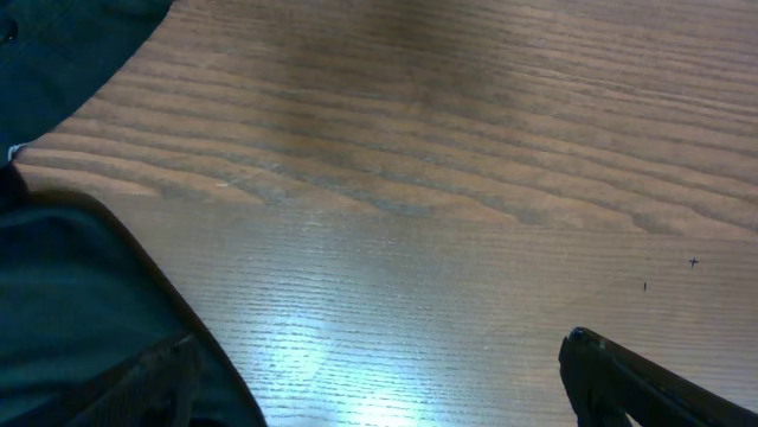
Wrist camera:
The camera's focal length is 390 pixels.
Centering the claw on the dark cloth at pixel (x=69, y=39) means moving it 6.7 inches left and 2.6 inches up.
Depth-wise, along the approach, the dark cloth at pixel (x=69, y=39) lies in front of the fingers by 6.2 inches.
